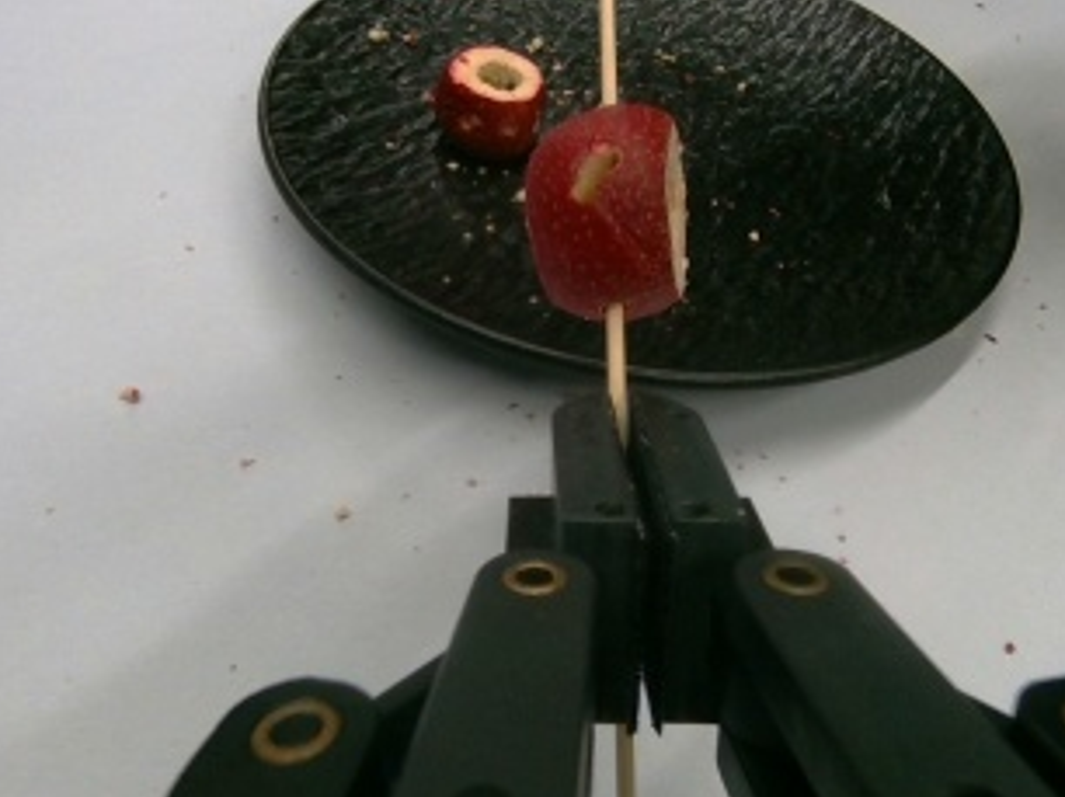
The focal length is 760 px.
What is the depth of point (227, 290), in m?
0.18
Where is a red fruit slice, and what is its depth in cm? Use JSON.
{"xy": [607, 210], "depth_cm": 8.8}
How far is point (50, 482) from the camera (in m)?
0.15
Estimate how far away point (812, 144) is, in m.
0.23
